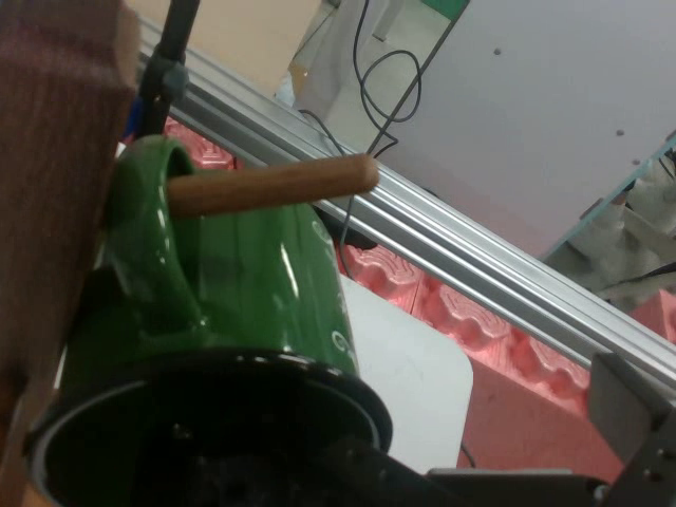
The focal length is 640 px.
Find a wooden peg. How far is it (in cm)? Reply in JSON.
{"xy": [274, 185], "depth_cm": 13.7}
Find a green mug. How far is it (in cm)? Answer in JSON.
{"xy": [244, 286], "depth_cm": 15.0}
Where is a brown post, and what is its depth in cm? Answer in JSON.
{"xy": [53, 210], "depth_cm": 12.8}
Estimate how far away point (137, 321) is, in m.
0.142
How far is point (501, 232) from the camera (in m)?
0.919
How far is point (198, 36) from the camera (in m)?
0.702
